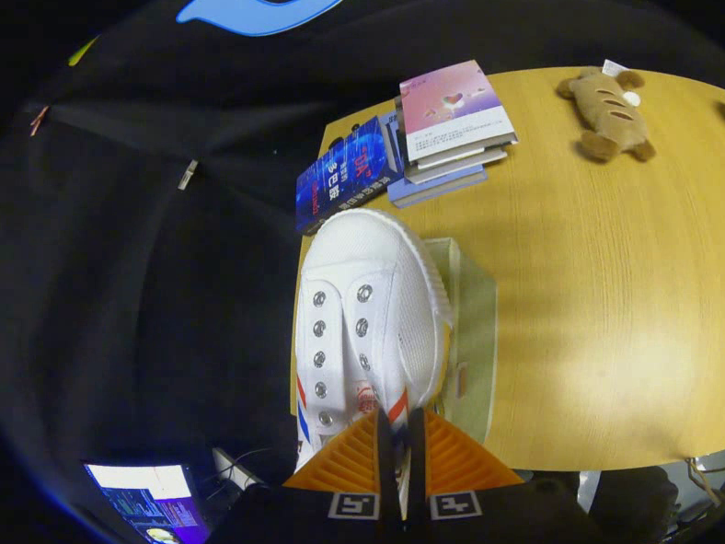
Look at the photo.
When point column 214, row 300 and the pale green translucent storage box at column 473, row 336 are compared by camera distance, the farther is point column 214, row 300.
The wooden table at column 637, row 301 lies at roughly 26 centimeters from the camera.
From the look of it, the brown plush toy at column 607, row 115 is 26 centimeters from the camera.
The image puts the blue book at column 347, row 177 at a depth of 56 centimeters.
Taking depth into account, the blue book at column 347, row 177 and the brown plush toy at column 607, row 115 are 48 centimeters apart.
The distance between the lens and the white canvas shoe at column 359, row 308 is 14 centimeters.
